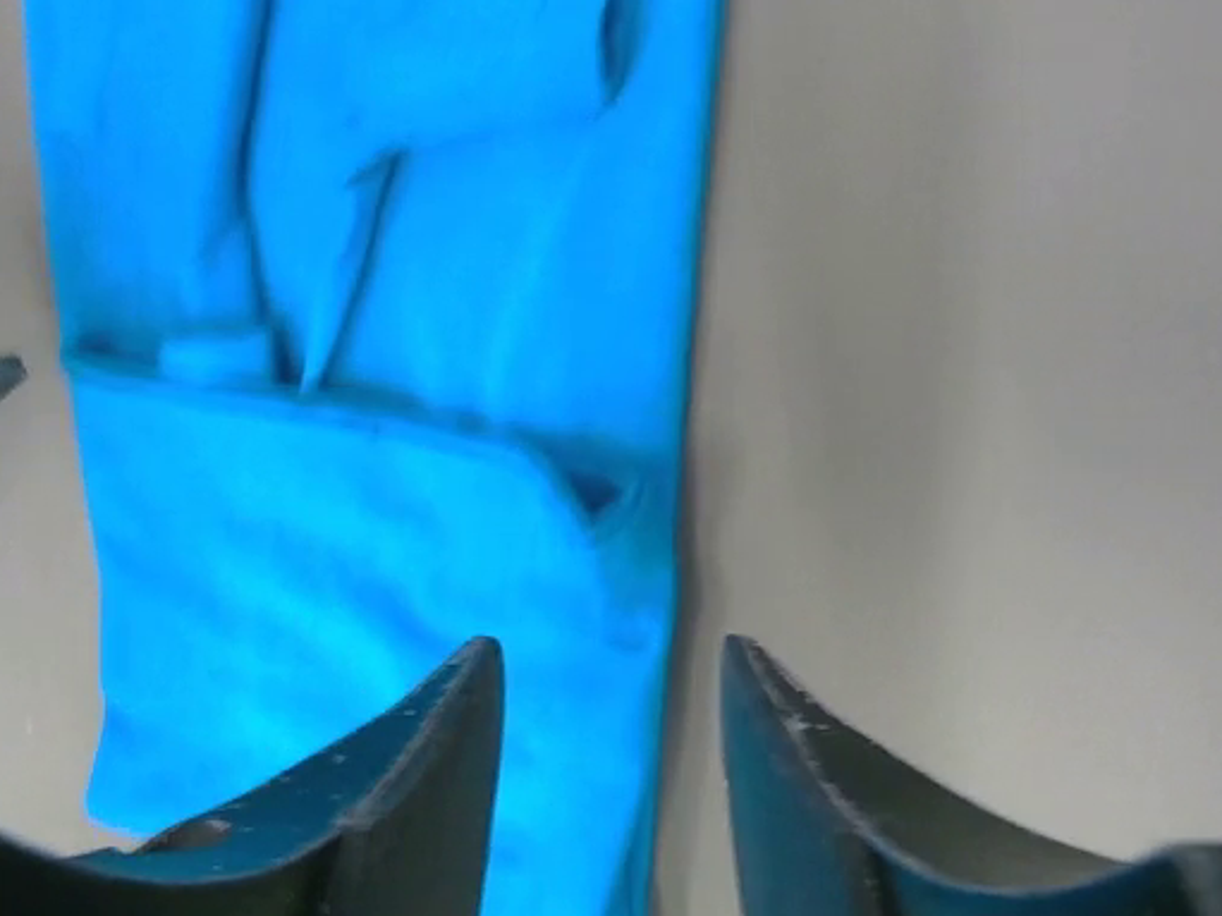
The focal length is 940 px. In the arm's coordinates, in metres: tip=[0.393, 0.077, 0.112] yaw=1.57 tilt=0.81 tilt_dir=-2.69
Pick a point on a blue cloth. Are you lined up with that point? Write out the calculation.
Blue cloth: pixel (376, 197)
Where the gripper would land, going straight down: (776, 554)
Gap right in the image: about -0.111 m
Gap up in the image: about 0.092 m
Image right, in the arm's axes = (cos(yaw), sin(yaw)) = (cos(1.57), sin(1.57)) = (0.001, 1.000)
Image up, in the arm's axes = (-sin(yaw), cos(yaw)) = (-1.000, 0.001)
Move = gap right * image right + gap up * image up = -0.111 * (0.001, 1.000) + 0.092 * (-1.000, 0.001) = (-0.092, -0.111) m
Target = tip + move = (0.393, 0.077) + (-0.092, -0.111) = (0.301, -0.034) m
Distance to move = sqrt((-0.092)^2 + (-0.111)^2) = 0.144 m
Lined up (within 0.02 m)? 0.144 >= 0.02, so no
